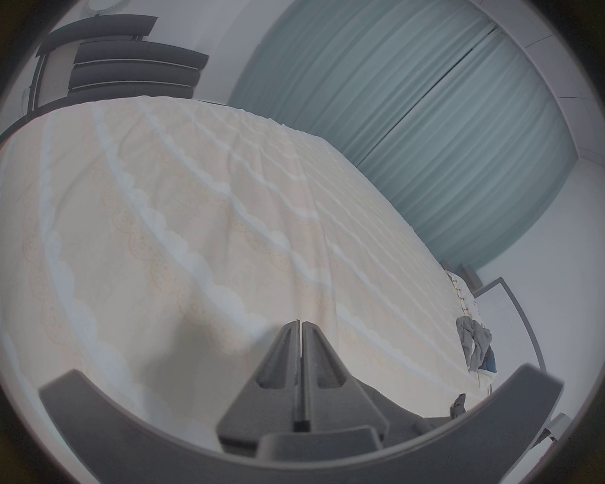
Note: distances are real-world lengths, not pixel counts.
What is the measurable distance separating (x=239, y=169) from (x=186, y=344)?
206mm

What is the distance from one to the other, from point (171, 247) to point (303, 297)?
0.370 feet

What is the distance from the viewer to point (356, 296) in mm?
190

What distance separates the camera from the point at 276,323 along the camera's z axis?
11.2 cm

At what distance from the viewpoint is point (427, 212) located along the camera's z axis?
1.24 meters

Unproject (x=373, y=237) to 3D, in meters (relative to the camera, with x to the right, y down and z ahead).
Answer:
(0.164, -0.011, 0.356)

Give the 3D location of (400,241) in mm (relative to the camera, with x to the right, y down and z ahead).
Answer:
(343, -1, 516)

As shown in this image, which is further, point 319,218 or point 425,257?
point 425,257

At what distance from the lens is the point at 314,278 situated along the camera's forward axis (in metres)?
0.16

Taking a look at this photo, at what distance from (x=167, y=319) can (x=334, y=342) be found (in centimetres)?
12.6

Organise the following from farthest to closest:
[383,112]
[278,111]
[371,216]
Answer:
1. [278,111]
2. [383,112]
3. [371,216]

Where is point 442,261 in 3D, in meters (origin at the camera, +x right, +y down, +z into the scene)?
(1.474, 0.205, 1.377)

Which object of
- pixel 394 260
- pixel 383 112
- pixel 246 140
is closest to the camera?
pixel 246 140

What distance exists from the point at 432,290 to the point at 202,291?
25.65 inches

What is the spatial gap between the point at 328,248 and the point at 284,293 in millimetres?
101

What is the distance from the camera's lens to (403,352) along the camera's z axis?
178 millimetres

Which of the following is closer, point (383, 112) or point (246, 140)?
point (246, 140)

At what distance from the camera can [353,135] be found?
121.1 cm

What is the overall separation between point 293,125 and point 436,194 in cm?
146.1

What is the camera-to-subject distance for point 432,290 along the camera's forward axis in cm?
45.6

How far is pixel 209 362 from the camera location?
72 millimetres

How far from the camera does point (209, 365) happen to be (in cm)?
7.1
